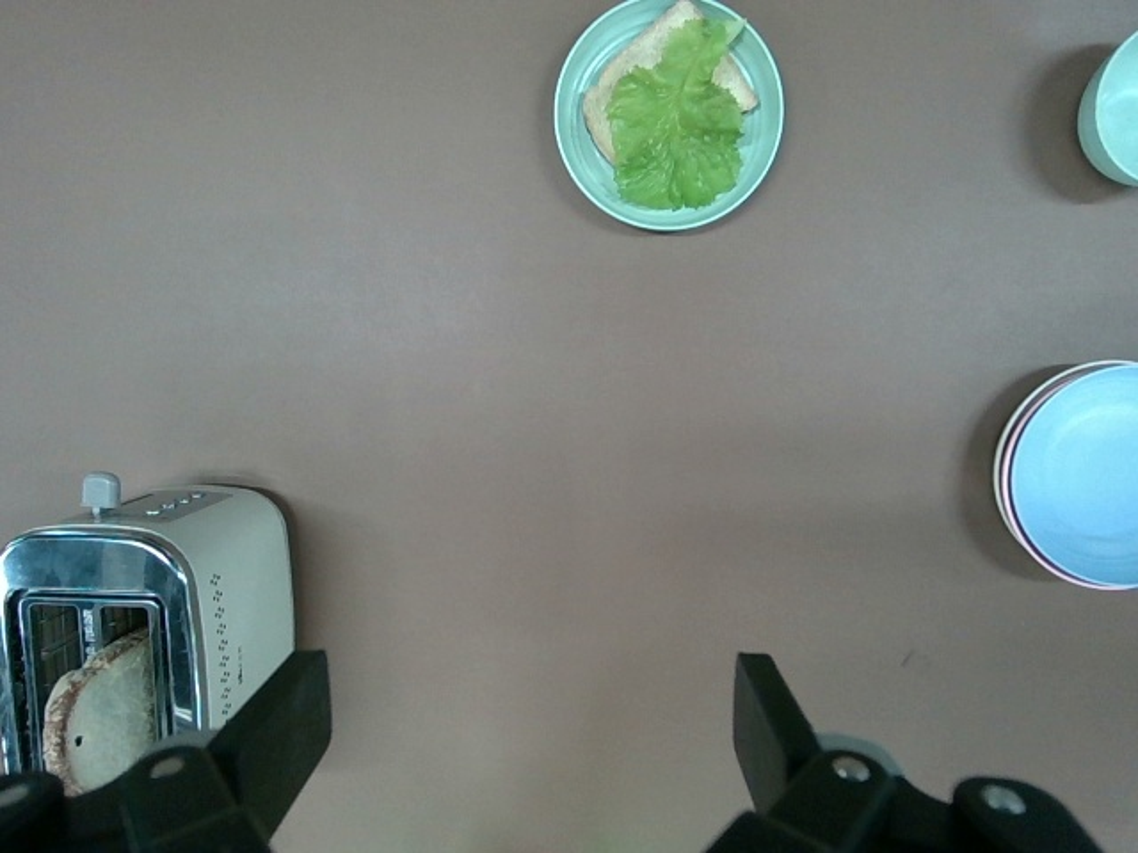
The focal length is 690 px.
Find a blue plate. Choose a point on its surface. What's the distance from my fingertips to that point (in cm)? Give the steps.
Where the fingertips would meet: at (531, 694), depth ~ 16.4 cm
Blue plate: at (1073, 493), depth ~ 63.0 cm
Ahead = object depth - fingertip depth = 63.0 - 16.4 = 46.6 cm
Right of the fingertips ~ 47.0 cm
Down from the fingertips ~ -0.8 cm
Total distance = sqrt(ahead**2 + right**2 + down**2) = sqrt(46.6**2 + 47.0**2 + (-0.8)**2) = 66.2 cm
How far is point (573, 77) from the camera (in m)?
0.600
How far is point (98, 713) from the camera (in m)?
0.475
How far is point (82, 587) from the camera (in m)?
0.484
